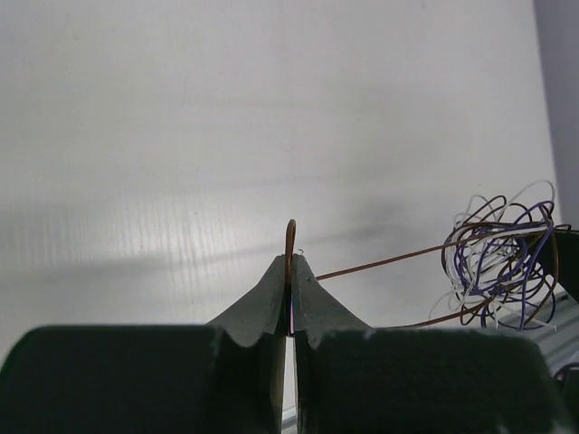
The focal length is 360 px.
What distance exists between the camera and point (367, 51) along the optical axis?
14.06 inches

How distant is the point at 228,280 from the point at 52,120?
164 mm

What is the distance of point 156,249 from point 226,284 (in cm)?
6.0

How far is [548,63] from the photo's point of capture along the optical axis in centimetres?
51.8

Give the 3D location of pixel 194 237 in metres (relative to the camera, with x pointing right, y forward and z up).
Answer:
(-0.065, 0.270, -0.010)

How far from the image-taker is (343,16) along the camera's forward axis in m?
0.35

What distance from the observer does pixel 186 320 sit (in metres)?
0.27

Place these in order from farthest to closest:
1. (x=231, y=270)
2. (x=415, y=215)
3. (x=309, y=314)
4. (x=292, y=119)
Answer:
(x=415, y=215) → (x=292, y=119) → (x=231, y=270) → (x=309, y=314)

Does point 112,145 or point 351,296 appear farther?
point 351,296

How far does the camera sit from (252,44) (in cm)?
30.3

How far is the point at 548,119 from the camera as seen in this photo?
50.8cm

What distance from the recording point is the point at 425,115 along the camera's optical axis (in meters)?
0.38

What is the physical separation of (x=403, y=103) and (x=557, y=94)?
1.099 feet

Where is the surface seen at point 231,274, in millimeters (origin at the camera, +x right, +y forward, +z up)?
(-38, 282, -40)

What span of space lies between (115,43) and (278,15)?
147 mm

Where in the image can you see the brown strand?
[389,260]

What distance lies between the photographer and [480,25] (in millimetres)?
448

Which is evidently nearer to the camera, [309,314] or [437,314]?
[309,314]
